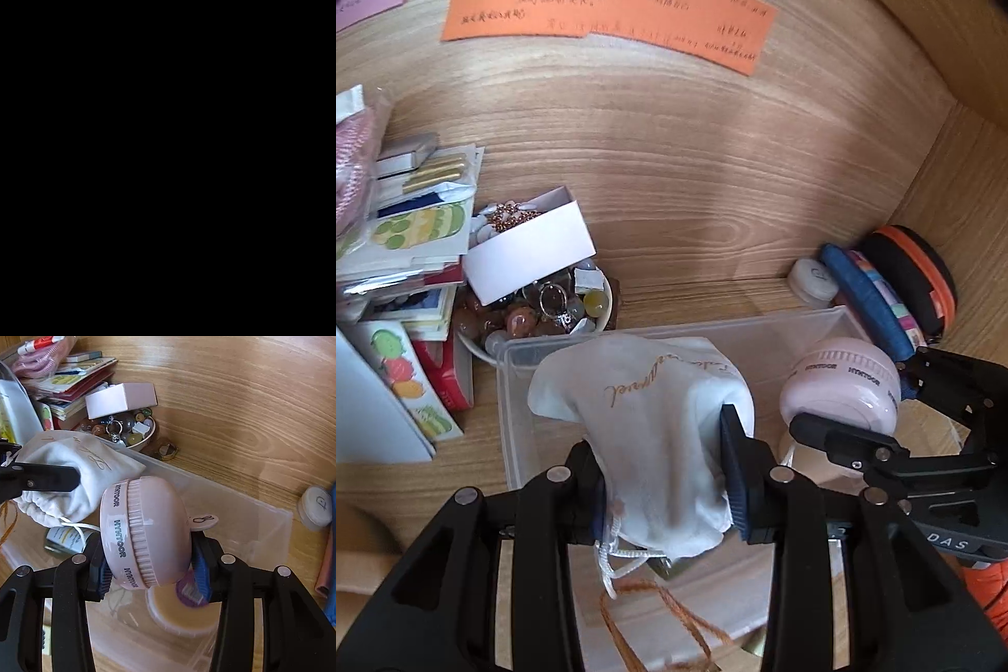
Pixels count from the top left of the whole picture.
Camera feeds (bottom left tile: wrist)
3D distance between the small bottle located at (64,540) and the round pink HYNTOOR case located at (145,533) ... 12 cm
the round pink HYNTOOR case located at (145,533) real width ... 4 cm
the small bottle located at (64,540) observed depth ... 16 cm
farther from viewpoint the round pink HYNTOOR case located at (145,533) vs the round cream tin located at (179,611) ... the round cream tin
